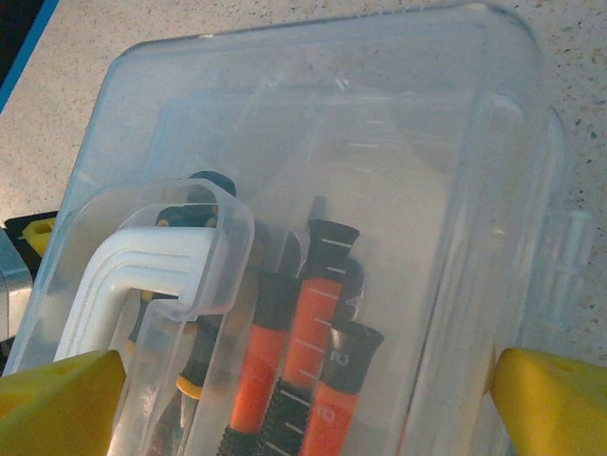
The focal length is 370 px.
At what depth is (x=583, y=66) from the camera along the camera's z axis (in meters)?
0.17

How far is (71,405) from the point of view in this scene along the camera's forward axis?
0.241 feet

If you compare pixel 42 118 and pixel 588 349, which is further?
pixel 42 118

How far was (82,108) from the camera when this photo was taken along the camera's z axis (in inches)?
15.43

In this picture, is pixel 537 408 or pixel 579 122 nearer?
pixel 537 408

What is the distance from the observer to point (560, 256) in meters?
0.16

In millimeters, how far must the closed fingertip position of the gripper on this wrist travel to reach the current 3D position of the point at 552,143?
153

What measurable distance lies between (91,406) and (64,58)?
499 mm

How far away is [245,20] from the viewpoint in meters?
0.29

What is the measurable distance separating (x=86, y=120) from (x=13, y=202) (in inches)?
5.64

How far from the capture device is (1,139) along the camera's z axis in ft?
1.58

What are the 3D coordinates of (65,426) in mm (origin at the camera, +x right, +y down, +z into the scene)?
(-47, 38, 72)

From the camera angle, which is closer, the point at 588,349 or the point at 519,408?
the point at 519,408

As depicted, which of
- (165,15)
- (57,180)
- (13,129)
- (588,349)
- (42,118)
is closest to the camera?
(588,349)

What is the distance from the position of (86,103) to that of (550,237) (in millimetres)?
434

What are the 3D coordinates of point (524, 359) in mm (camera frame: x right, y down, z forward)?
(49, 29, 83)

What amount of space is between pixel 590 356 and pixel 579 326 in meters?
0.01

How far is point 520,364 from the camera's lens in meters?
0.08

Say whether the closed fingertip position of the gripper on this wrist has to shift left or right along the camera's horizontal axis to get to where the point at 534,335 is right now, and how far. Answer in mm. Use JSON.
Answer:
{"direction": "right", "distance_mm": 93}

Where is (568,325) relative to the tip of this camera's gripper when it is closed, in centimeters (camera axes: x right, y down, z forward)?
(10.7, 0.4, 5.8)

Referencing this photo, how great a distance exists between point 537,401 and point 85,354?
102 millimetres

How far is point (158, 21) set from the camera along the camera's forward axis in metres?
0.36

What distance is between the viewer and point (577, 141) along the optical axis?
16.5 cm

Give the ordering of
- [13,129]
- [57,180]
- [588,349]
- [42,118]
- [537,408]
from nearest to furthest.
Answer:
[537,408] < [588,349] < [57,180] < [42,118] < [13,129]

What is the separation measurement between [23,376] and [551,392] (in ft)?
0.36

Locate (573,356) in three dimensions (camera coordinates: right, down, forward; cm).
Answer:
(10.9, 5.1, 15.0)
